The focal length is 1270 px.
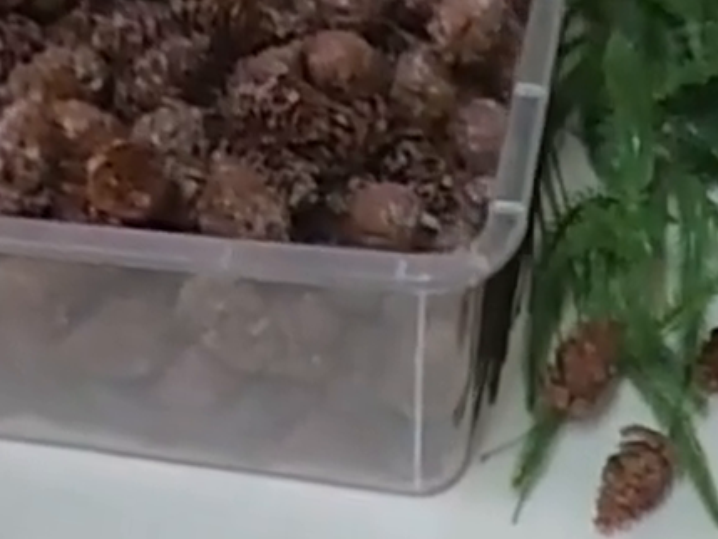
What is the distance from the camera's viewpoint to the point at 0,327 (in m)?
0.408

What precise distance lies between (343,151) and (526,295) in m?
0.105

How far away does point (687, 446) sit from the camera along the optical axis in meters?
0.426

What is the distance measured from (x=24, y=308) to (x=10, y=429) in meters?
0.076

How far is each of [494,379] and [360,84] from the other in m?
0.118

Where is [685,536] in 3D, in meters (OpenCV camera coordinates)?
(0.106, 0.087, 0.411)

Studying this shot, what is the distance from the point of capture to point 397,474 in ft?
1.385

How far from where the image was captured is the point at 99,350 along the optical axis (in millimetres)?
395

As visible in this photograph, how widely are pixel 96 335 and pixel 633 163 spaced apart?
19.1 cm

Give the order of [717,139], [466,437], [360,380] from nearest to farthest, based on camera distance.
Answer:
[360,380] < [466,437] < [717,139]

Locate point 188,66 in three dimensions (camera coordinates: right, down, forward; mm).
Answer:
(-57, -68, 431)

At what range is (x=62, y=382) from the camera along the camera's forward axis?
41.2 centimetres

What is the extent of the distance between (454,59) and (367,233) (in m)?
0.073

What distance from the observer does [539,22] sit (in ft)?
1.201

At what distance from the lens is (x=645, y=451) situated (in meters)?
0.408

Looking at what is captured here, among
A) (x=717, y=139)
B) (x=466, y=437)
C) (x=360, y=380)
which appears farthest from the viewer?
(x=717, y=139)

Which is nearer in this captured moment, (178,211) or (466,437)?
(178,211)

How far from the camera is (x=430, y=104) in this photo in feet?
1.391

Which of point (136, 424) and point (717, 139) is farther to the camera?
point (717, 139)

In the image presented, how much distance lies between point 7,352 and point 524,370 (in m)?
0.178

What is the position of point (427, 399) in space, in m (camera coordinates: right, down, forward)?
(0.021, 0.040, 0.395)

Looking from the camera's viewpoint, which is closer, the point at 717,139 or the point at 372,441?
the point at 372,441

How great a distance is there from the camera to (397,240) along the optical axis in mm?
389
